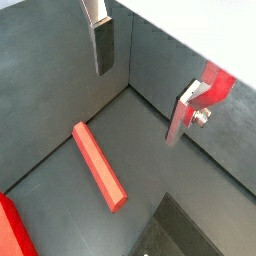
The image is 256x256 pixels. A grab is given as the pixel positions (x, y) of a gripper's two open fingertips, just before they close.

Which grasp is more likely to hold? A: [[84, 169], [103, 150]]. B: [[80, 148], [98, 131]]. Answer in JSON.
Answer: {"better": "A", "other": "off_balance"}

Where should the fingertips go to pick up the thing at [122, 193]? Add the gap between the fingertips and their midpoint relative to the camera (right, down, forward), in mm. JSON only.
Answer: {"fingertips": [[85, 175], [109, 155]], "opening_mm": 55, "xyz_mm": [-53, 53, 306]}

